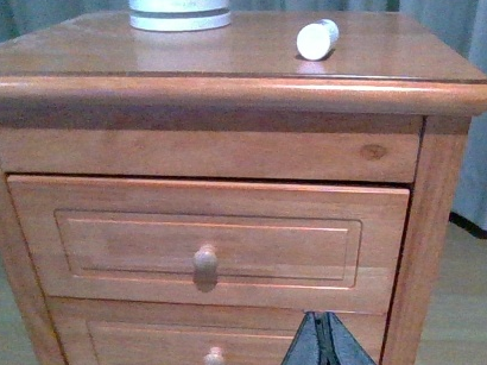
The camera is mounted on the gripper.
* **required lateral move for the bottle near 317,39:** Right
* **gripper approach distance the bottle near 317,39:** 35.6 cm
